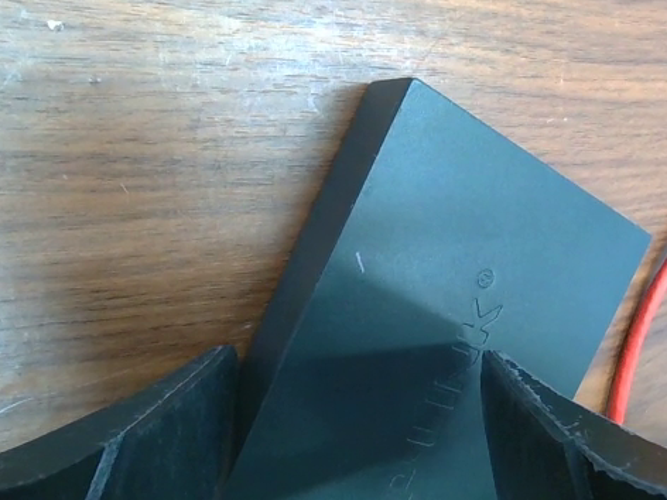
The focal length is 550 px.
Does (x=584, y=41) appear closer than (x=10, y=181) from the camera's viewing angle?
No

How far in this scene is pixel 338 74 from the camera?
148mm

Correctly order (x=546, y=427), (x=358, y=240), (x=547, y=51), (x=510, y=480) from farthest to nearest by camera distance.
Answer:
(x=547, y=51) > (x=358, y=240) > (x=510, y=480) > (x=546, y=427)

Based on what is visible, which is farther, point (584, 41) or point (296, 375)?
point (584, 41)

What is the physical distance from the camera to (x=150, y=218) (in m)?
0.140

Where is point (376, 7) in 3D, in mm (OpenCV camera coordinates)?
(12, -64, 147)

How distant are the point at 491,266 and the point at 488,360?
26 millimetres

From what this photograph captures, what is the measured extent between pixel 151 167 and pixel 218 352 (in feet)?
0.158

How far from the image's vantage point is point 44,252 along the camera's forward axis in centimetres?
13.4

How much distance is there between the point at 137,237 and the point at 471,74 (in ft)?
0.338

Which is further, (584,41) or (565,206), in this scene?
(584,41)

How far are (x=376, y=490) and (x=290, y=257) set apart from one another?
6.9cm

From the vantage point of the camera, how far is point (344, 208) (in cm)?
13.3

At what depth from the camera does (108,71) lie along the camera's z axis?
0.130m

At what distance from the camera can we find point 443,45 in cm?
15.6

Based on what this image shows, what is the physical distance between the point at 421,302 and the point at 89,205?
3.29 inches

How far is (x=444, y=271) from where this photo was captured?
141mm

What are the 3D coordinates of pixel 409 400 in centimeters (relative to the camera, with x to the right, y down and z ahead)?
(2.1, 4.1, 14.7)

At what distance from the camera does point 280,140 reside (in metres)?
0.146

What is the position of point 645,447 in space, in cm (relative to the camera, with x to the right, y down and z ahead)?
(4.7, 3.0, 7.8)

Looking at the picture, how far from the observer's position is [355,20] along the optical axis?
0.146 meters

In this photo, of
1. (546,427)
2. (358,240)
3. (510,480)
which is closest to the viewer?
(546,427)
